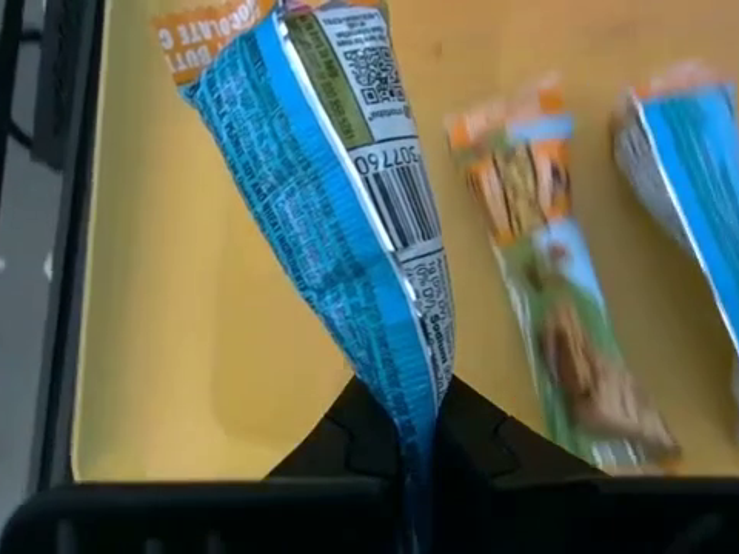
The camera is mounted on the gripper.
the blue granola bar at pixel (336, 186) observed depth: 72 mm.
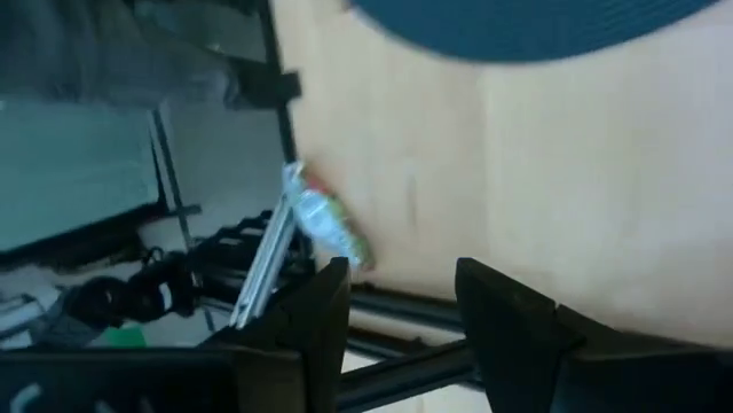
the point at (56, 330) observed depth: 435 mm.
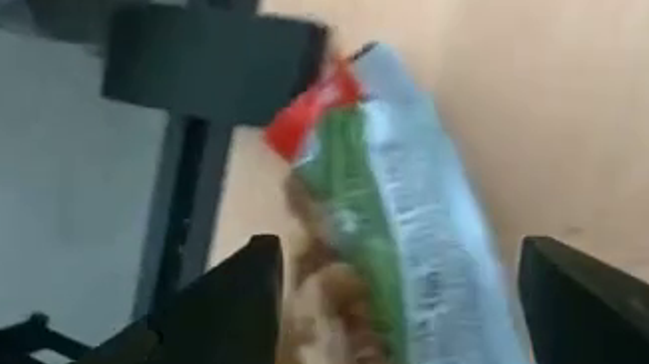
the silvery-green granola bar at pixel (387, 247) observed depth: 119 mm.
